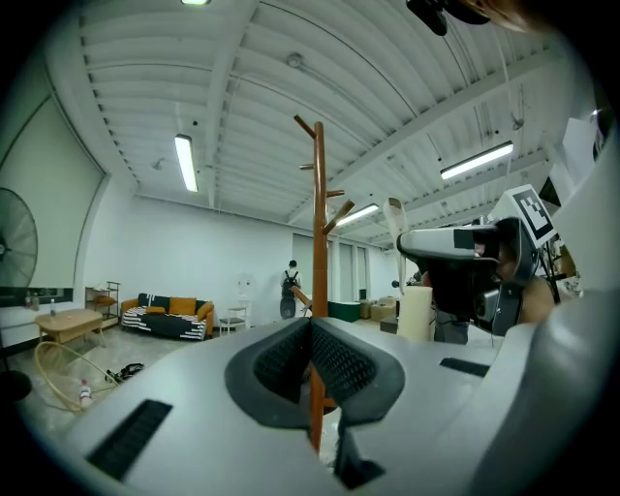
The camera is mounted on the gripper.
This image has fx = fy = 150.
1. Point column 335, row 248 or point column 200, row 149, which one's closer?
point column 200, row 149
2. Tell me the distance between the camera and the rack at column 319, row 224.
1.4 feet
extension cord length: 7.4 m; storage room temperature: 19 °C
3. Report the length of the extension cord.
7.4 m
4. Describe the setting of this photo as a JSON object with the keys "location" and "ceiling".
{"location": "large indoor room", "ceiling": "white with exposed beams"}
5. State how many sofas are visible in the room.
There is one sofa visible.
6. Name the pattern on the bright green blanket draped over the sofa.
The blanket on the sofa isn't green; it is black and white, with a striped pattern.
